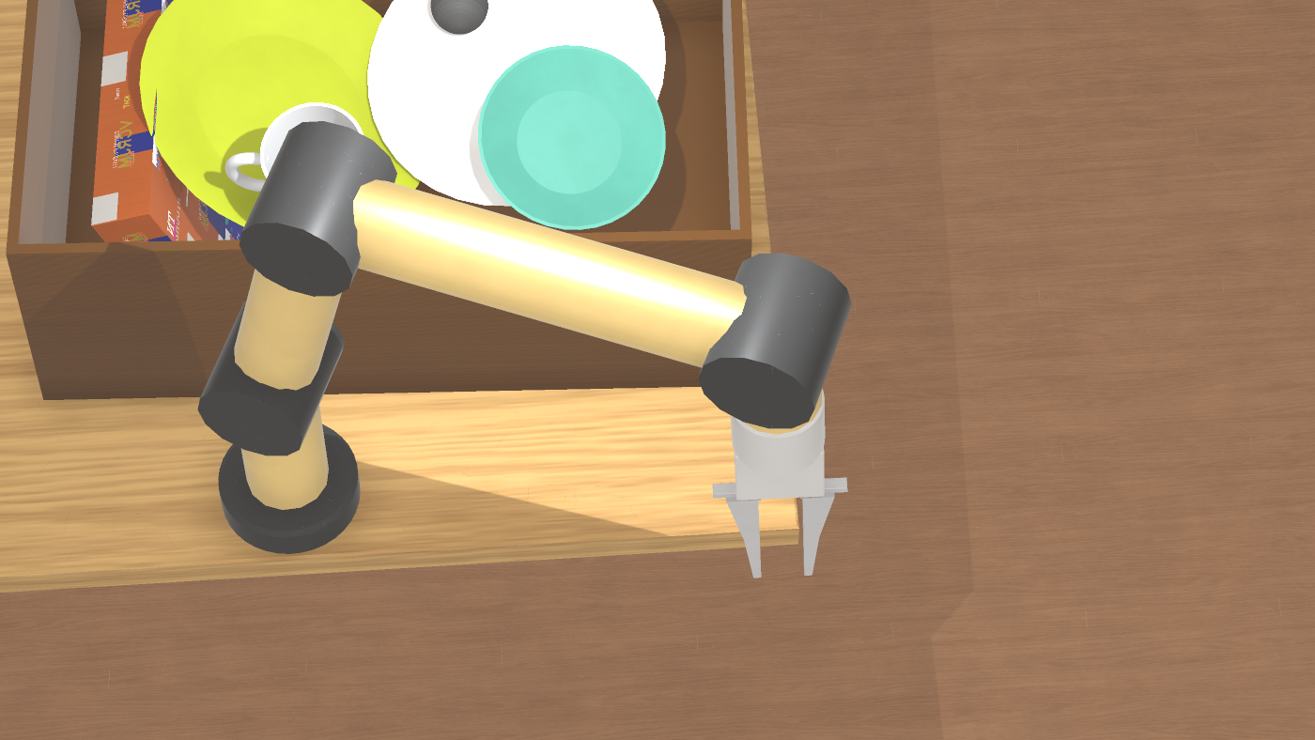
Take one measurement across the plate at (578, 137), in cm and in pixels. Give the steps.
True span ~ 15.6 cm
Endpoints: (478, 137), (665, 137)
Span in the image = 665 - 478 = 187 px
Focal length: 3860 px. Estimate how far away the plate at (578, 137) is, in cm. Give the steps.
Distance = focal length * true span / span in the image = 3860 * 15.6 / 187 = 322.0 cm
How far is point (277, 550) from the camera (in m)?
3.196
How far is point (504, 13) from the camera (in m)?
3.311
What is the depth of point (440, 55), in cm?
330.7
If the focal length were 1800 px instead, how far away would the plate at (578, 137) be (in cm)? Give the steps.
Distance = focal length * true span / span in the image = 1800 * 15.6 / 187 = 150.2 cm
